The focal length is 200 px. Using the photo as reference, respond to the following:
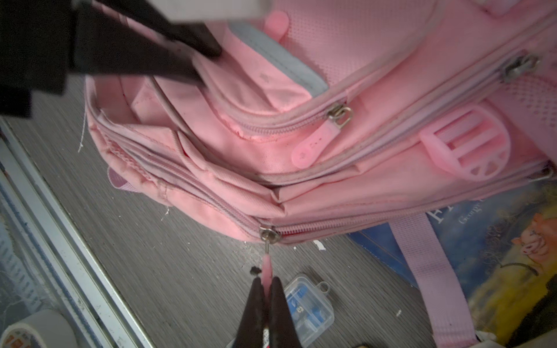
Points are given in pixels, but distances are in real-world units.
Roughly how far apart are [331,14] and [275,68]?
37 millimetres

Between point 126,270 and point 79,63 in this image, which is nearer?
point 79,63

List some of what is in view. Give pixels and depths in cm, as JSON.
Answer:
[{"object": "book", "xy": [497, 246], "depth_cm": 14.0}]

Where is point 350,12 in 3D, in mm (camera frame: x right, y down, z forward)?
(43, -78, 99)

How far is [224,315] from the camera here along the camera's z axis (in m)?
0.20

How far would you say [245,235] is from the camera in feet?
0.39

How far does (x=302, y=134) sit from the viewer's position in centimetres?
11.1

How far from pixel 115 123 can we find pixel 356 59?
14.3cm

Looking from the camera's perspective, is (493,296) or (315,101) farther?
(493,296)

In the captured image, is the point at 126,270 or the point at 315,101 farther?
the point at 126,270

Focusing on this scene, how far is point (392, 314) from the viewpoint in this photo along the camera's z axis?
0.17 metres

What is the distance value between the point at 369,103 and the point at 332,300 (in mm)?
158

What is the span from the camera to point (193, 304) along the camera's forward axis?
0.21m

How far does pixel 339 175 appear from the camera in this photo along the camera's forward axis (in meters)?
0.11

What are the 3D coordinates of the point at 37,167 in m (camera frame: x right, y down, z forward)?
(-0.303, -0.012, 0.258)

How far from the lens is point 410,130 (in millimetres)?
98

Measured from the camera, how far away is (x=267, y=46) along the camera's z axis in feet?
0.36

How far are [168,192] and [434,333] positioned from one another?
223 millimetres
